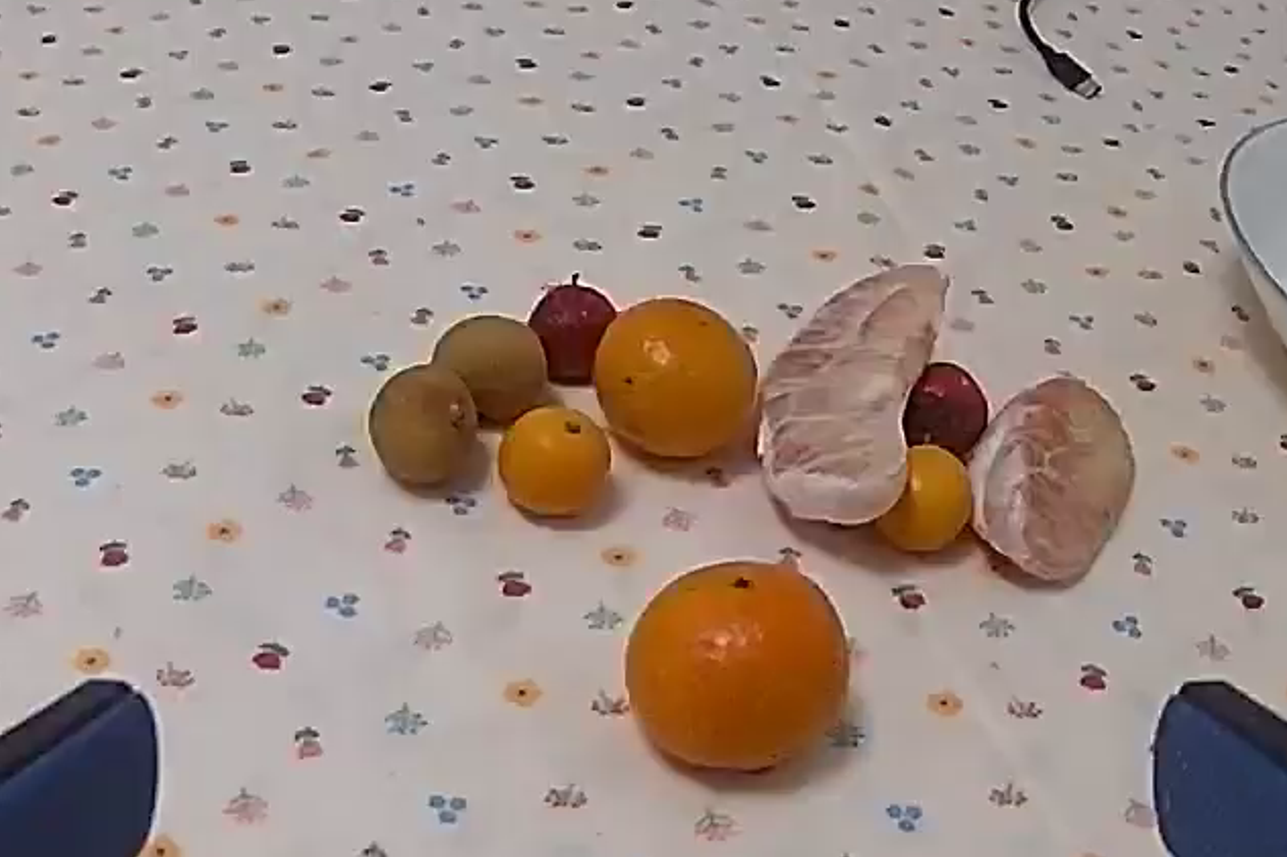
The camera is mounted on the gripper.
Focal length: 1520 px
What's nearer the camera in this picture, the red fruit at (943, 414) or the orange at (740, 652)?
The orange
Say the depth of the peeled citrus segment at (831, 404). In centimeters, please.
35.6 centimetres
narrower than 9 centimetres, the orange at (740, 652)? Write 1 for yes and 0 for no.
1
